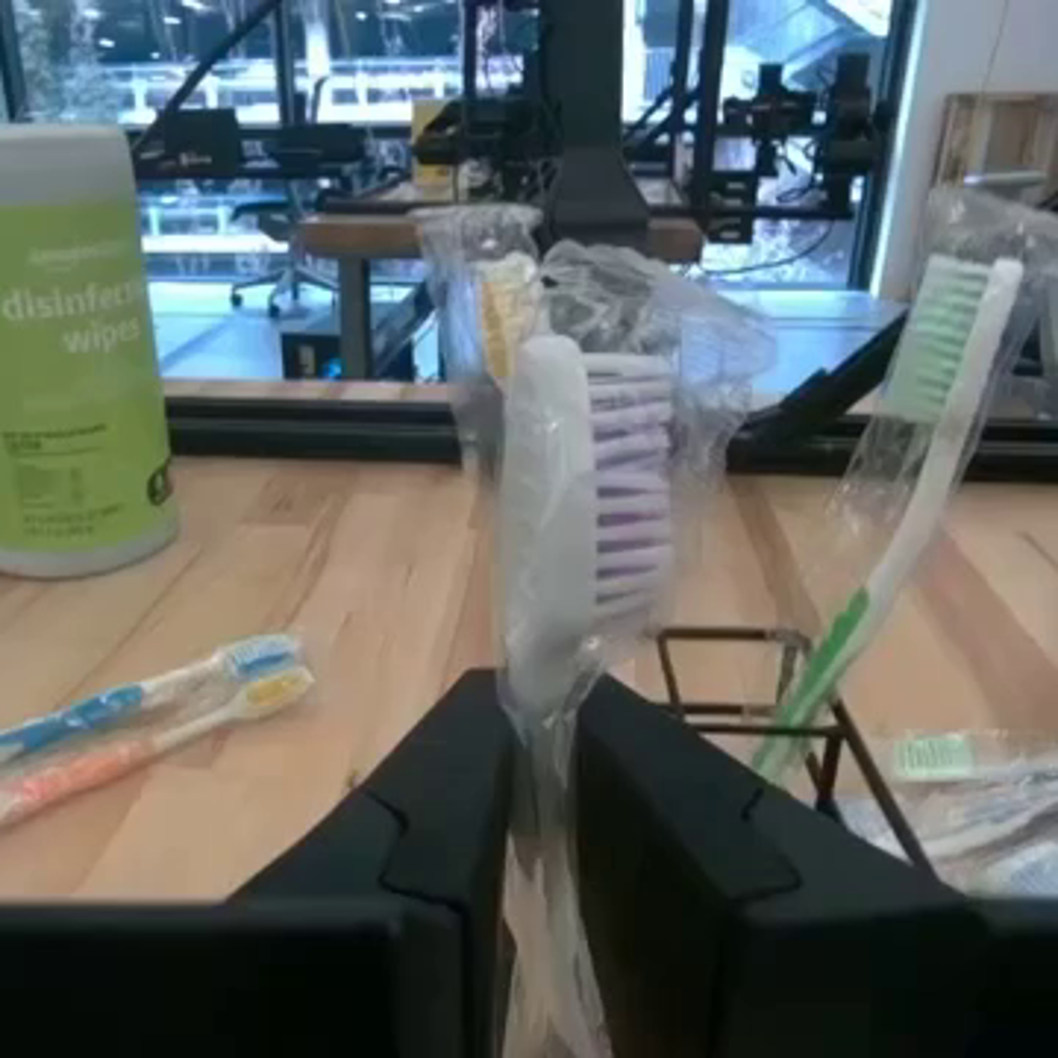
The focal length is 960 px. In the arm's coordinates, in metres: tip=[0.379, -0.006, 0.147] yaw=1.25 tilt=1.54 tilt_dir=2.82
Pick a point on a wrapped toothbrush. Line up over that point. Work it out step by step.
Wrapped toothbrush: at (553, 468)
Spot straight below the gripper: (540, 703)
Gap right in the image: about 0.000 m
Gap up in the image: about 0.002 m
Image right, in the arm's axes = (cos(yaw), sin(yaw)) = (cos(1.25), sin(1.25)) = (0.315, 0.949)
Image up, in the arm's axes = (-sin(yaw), cos(yaw)) = (-0.949, 0.315)
Move = gap right * image right + gap up * image up = 0.000 * (0.315, 0.949) + 0.002 * (-0.949, 0.315) = (-0.002, 0.001) m
New position = tip + move = (0.379, -0.006) + (-0.002, 0.001) = (0.377, -0.005) m
Length of the move = sqrt((-0.002)^2 + 0.001^2) = 0.002 m
Lined up already (within 0.02 m)? 0.002 < 0.02, so yes
